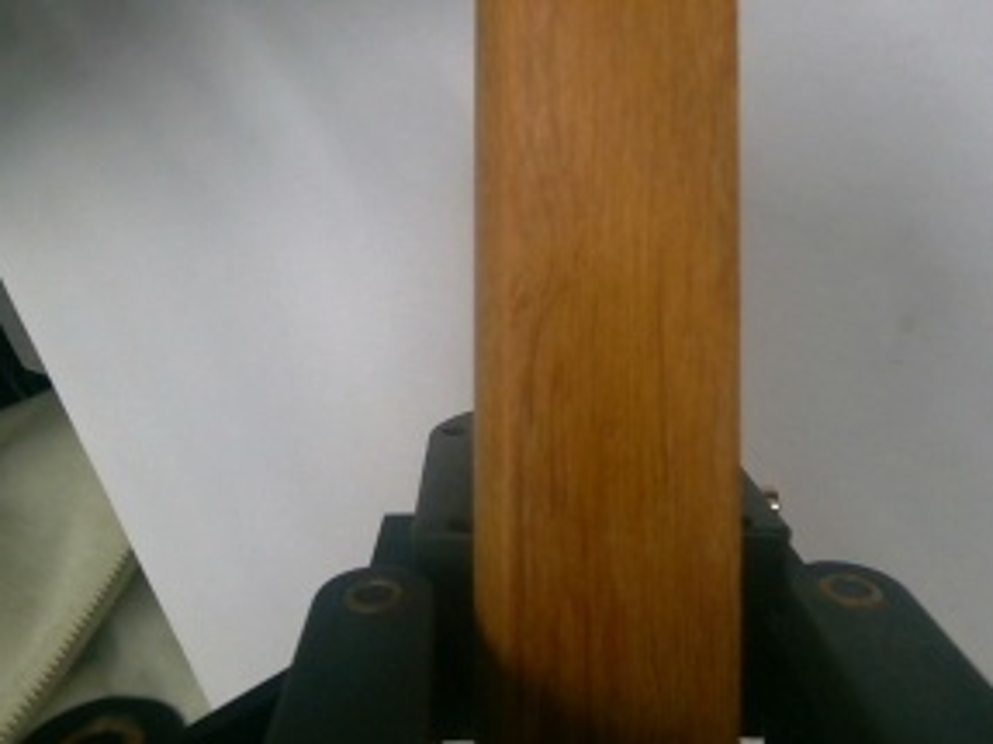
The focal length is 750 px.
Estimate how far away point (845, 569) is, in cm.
7.9
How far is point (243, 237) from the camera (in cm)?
21.0
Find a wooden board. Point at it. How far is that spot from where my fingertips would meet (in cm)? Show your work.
Where the fingertips would meet: pixel (559, 472), depth ≈ 11.2 cm
Wooden board: pixel (607, 77), depth ≈ 7.0 cm
Ahead = object depth - fingertip depth = 7.0 - 11.2 = -4.2 cm
Right of the fingertips ≈ 0.1 cm
Down from the fingertips ≈ -4.0 cm
Straight-line distance = √(ahead² + right² + down²) = √((-4.2)² + 0.1² + (-4.0)²) = 5.8 cm
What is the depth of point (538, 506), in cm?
7.2
